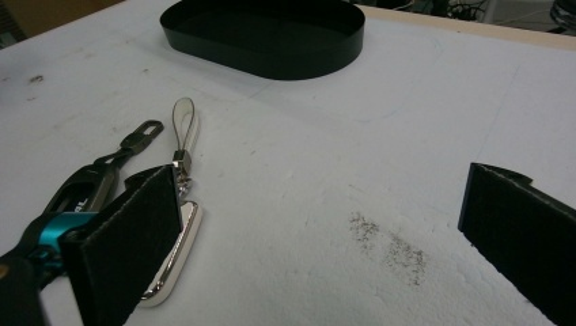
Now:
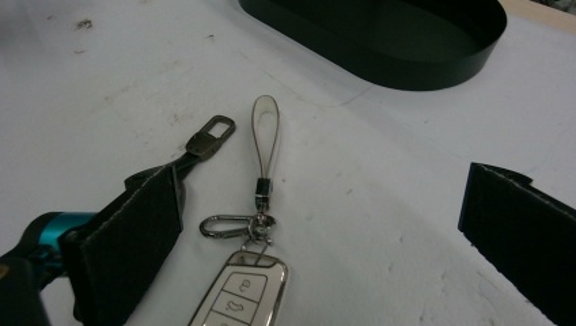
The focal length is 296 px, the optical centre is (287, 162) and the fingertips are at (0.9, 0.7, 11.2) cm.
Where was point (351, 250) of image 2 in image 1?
[253, 190]
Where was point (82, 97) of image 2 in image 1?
[33, 129]
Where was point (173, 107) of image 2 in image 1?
[112, 123]
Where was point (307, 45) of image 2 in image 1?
[224, 63]
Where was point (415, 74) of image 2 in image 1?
[301, 64]
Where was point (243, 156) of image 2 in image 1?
[169, 145]
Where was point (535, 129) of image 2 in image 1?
[395, 88]
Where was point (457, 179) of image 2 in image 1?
[337, 130]
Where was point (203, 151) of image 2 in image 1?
[134, 144]
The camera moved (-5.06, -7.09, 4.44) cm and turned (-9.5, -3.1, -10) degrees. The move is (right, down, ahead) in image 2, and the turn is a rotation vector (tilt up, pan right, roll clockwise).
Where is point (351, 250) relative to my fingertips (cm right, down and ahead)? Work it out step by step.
Same point in image 1: (253, 190)
Lens distortion: small
Corrected for the turn = (253, 190) rotated by (9.5, 3.1, 10) degrees = (269, 136)
Shift in y = 136 - 250 = -114 px
Pixels from centre = 136 - 162 = -26 px
Depth = (focal length * move down - pixels from centre * move ahead) / shift = (296 * (-7.09) - (-26) * 4.44) / (-114) = (-2098.64 - (-115.44)) / (-114) = -1983.2 / (-114) = 17.4 cm
Right of the camera = (x - centre x) * depth / focal length = (351 - 287) * 17.4 / 296 = 3.8 cm
Down from the camera = (y - centre y) * depth / focal length = (250 - 162) * 17.4 / 296 = 5.2 cm
From the fingertips = (right, down, depth) - fingertips = (3.8, 5.2, 17.4) - (0.9, 0.7, 11.2) = (2.9, 4.5, 6.2) cm
Would the fingertips close on that exact spot? no
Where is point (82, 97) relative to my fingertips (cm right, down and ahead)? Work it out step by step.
Same point in image 1: (33, 129)
Lens distortion: small
Corrected for the turn = (33, 129) rotated by (9.5, 3.1, 10) degrees = (63, 38)
Shift in y = 38 - 97 = -59 px
Pixels from centre = 38 - 162 = -124 px
Depth = (focal length * move down - pixels from centre * move ahead) / shift = (296 * (-7.09) - (-124) * 4.44) / (-59) = (-2098.64 - (-550.56)) / (-59) = -1548.08 / (-59) = 26.2 cm
Right of the camera ≈ -18.4 cm
Down from the camera ≈ -5.9 cm
From the fingertips = (right, down, depth) - fingertips = (-18.4, -5.9, 26.2) - (0.9, 0.7, 11.2) = (-19.3, -6.6, 15.0) cm
Would the fingertips close on that exact spot? no
